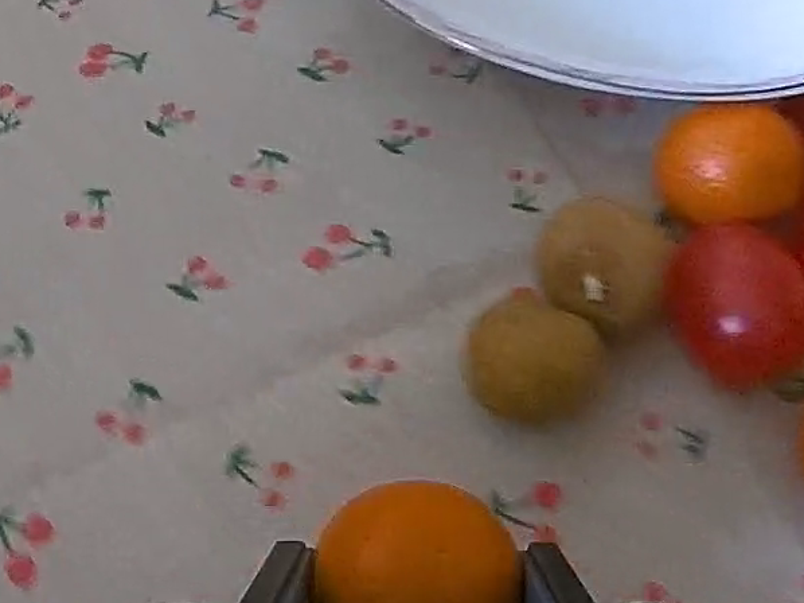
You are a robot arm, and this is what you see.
If the robot picked up the brown fruit located at [601, 257], it would carry it to the cloth located at [49, 238] by moving it to the left in the frame.
The cloth located at [49, 238] lies, in relation to the small orange located at [414, 567], on the left side of it in the image.
Vertical direction of the small orange located at [414, 567] from the cloth located at [49, 238] in the frame: down
the depth move for the cloth located at [49, 238] to reach the small orange located at [414, 567], relative to the camera, is closer
the depth move for the small orange located at [414, 567] to reach the brown fruit located at [601, 257], relative to the camera, is farther
The answer for where the small orange located at [414, 567] is vertically in the image relative to the brown fruit located at [601, 257] is down.
